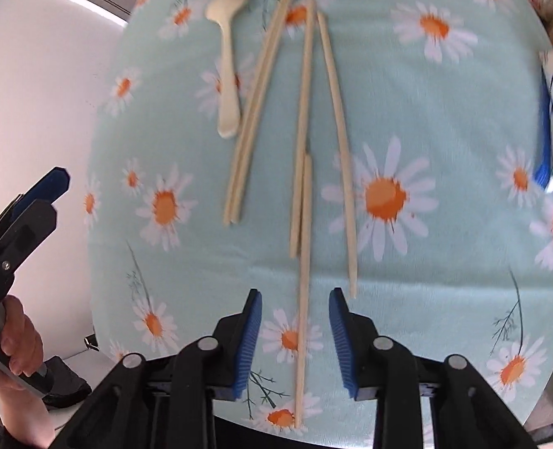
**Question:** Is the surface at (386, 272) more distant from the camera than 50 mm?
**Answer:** Yes

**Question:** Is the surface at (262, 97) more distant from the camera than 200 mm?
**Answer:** No

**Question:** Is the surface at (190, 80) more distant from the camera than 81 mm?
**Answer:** Yes

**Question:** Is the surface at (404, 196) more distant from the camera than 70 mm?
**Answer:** Yes

